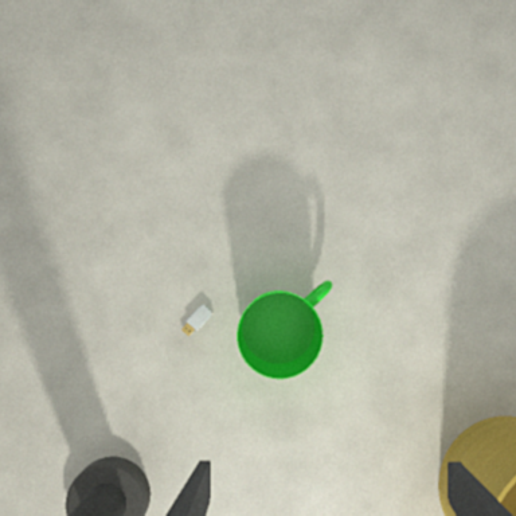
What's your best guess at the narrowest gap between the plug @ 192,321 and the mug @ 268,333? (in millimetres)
36

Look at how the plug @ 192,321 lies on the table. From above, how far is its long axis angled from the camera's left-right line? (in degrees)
47

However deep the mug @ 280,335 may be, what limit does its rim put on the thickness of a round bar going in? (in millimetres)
87

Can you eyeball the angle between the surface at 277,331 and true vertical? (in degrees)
90

